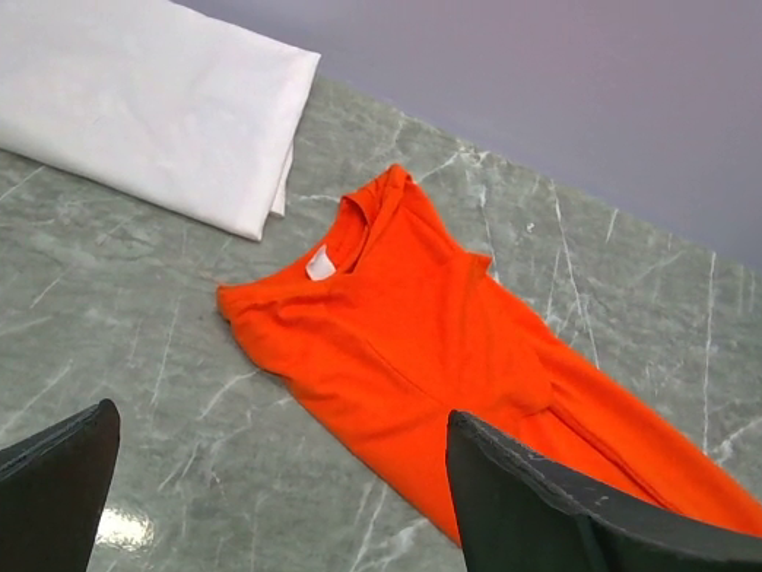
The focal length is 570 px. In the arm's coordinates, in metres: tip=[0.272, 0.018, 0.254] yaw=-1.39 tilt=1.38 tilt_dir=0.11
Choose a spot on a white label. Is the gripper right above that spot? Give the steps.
White label: at (320, 269)
Going straight down, the gripper lands at: (163, 553)
Offset right in the picture ~ 0.098 m
Offset up in the picture ~ 0.232 m
Picture right, in the arm's axes = (cos(yaw), sin(yaw)) = (cos(-1.39), sin(-1.39)) = (0.180, -0.984)
Picture up, in the arm's axes = (-sin(yaw), cos(yaw)) = (0.984, 0.180)
Move = offset right * picture right + offset up * picture up = 0.098 * (0.180, -0.984) + 0.232 * (0.984, 0.180) = (0.246, -0.055) m
Target = tip + move = (0.272, 0.018) + (0.246, -0.055) = (0.518, -0.037) m
Distance to move = sqrt(0.246**2 + (-0.055)**2) = 0.252 m
Lined up (within 0.02 m)? 0.252 >= 0.02, so no
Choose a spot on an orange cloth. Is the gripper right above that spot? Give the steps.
Orange cloth: at (410, 336)
Going straight down, the gripper lands at: (163, 553)
Offset right in the picture ~ 0.179 m
Offset up in the picture ~ 0.183 m
Picture right, in the arm's axes = (cos(yaw), sin(yaw)) = (cos(-1.39), sin(-1.39)) = (0.180, -0.984)
Picture up, in the arm's axes = (-sin(yaw), cos(yaw)) = (0.984, 0.180)
Move = offset right * picture right + offset up * picture up = 0.179 * (0.180, -0.984) + 0.183 * (0.984, 0.180) = (0.212, -0.143) m
Target = tip + move = (0.272, 0.018) + (0.212, -0.143) = (0.484, -0.125) m
Distance to move = sqrt(0.212**2 + (-0.143)**2) = 0.256 m
Lined up (within 0.02 m)? 0.256 >= 0.02, so no
